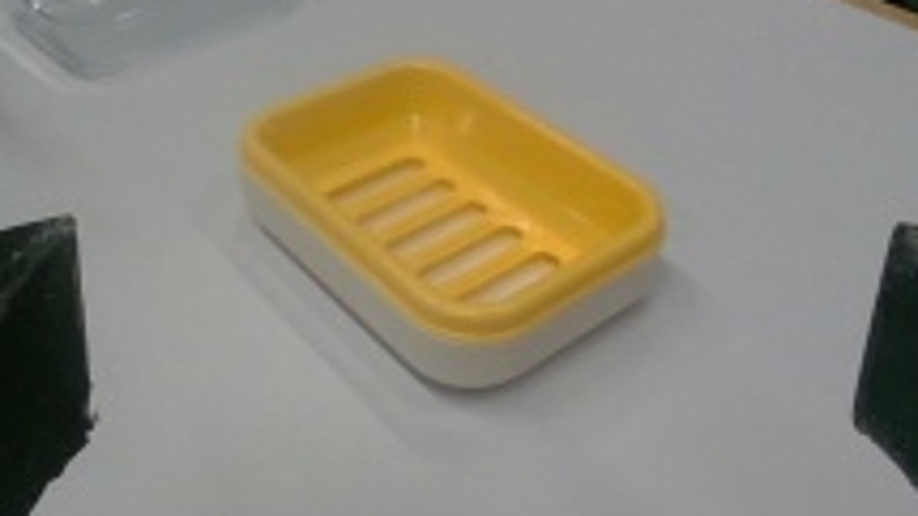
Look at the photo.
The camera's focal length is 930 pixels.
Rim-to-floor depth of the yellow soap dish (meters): 0.026 meters
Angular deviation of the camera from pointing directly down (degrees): 49°
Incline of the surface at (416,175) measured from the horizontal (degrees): 6°
